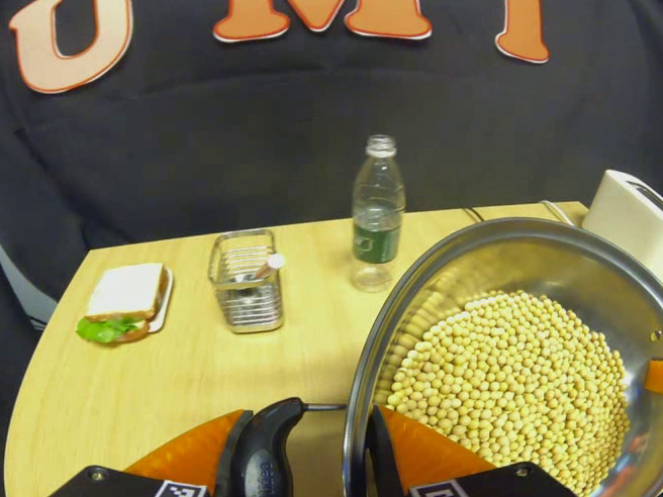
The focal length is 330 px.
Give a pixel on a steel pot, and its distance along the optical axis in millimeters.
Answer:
[566, 273], 202 millimeters

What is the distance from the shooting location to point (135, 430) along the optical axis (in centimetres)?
25.1

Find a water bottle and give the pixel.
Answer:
(376, 211)

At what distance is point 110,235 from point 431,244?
685 millimetres

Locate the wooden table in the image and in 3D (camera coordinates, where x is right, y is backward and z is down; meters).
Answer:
(143, 394), at (-0.216, -0.293, 0.193)

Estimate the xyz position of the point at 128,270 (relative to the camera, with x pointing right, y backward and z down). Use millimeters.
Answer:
(-298, -409, 35)

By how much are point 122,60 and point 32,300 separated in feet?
2.576

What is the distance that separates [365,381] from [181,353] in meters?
0.313

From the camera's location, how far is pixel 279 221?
26.40 inches

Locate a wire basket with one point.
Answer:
(248, 282)

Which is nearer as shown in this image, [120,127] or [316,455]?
[316,455]

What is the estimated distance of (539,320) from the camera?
0.664 feet

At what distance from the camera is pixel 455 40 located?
0.430 m

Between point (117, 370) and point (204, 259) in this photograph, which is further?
point (204, 259)

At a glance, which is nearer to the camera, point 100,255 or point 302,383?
point 302,383

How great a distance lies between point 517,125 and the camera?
0.565m

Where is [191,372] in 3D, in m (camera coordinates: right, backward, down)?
(-0.160, -0.325, 0.164)

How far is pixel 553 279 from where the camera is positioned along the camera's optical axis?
21.0cm

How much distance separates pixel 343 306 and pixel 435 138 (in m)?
0.410

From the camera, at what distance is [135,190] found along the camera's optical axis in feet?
1.839

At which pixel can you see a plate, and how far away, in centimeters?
(161,317), 38.2 centimeters

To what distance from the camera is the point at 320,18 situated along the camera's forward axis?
1.273ft
